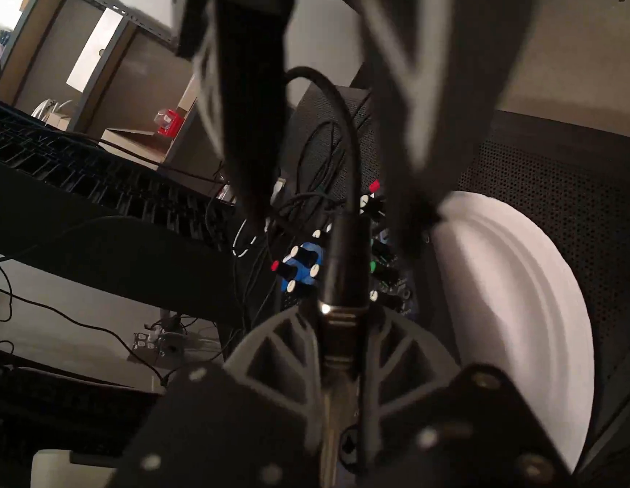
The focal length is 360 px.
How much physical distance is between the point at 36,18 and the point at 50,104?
338 millimetres

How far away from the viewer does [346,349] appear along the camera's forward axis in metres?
0.10

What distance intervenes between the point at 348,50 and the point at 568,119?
122.9 cm

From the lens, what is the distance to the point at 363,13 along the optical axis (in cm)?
6.0

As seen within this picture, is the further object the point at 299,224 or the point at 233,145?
the point at 299,224

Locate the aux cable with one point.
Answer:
(340,280)

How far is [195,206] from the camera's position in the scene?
75.7 cm

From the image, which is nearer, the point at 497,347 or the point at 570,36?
the point at 497,347

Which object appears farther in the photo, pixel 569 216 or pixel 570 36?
pixel 570 36

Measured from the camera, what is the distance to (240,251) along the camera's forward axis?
566mm

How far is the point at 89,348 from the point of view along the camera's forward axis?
1300 mm

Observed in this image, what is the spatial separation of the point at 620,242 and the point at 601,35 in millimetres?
1151

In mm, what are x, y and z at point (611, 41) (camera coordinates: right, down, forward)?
(858, -579, 797)

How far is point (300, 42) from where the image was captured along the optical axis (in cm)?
165.4

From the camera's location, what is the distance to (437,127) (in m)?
0.05

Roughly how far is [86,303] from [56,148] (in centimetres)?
110.5

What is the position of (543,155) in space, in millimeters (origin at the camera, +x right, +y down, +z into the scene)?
(147, -55, 205)

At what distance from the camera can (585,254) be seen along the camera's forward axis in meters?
0.17
